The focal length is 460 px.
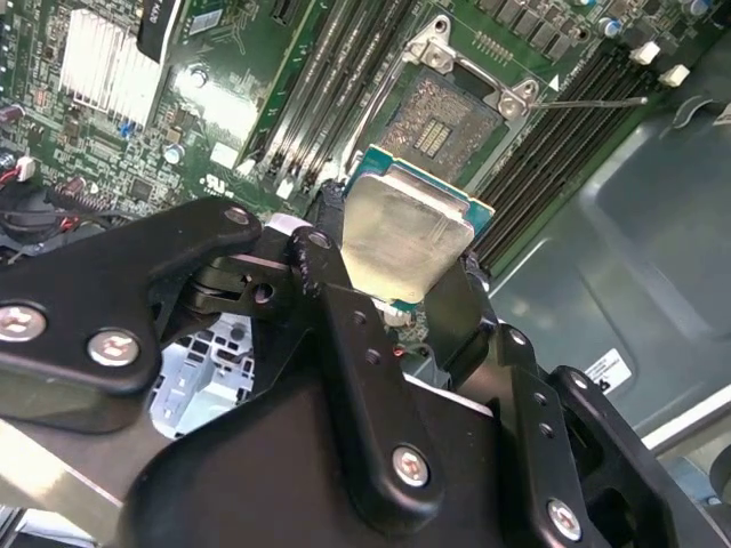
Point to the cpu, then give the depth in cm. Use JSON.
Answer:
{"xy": [406, 235], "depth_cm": 14.4}

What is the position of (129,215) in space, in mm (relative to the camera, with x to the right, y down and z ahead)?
(-143, -35, 276)

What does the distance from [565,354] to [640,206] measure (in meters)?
0.08

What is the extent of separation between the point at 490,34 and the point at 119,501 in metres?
0.23

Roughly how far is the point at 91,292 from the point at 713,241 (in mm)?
213

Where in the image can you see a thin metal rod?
[594,104]

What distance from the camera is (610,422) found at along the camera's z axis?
0.10 m

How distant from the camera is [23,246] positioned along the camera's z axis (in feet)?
0.88

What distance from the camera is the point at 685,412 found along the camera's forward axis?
0.491 feet

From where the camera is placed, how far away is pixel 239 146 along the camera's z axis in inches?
9.94

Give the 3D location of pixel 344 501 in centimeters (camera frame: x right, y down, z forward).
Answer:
(-0.3, 3.1, 6.0)

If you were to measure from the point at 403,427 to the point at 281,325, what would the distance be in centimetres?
4.9

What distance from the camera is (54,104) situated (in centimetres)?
24.0

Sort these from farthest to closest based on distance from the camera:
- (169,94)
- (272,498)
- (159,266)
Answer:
(169,94) → (159,266) → (272,498)

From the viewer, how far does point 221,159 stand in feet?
0.84

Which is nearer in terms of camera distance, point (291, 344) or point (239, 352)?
point (291, 344)

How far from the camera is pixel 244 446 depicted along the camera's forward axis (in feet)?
0.20

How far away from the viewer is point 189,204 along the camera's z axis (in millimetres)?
98

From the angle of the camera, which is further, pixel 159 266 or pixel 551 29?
pixel 551 29
